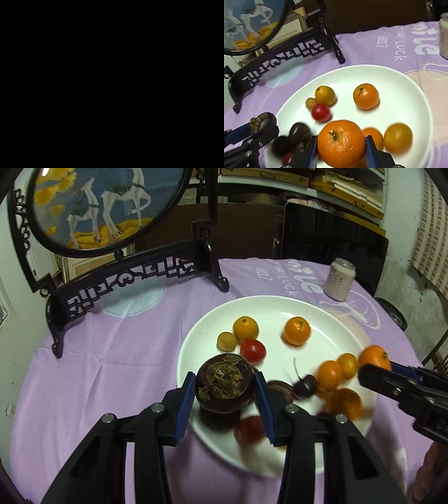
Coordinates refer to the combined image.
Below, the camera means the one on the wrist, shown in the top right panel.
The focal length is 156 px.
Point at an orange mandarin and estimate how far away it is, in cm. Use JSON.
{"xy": [341, 143], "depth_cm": 10.4}
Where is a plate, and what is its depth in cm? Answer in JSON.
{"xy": [408, 92], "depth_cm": 21.8}
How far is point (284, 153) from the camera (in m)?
0.210
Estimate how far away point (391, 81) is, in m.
0.248
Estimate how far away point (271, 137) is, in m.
0.174
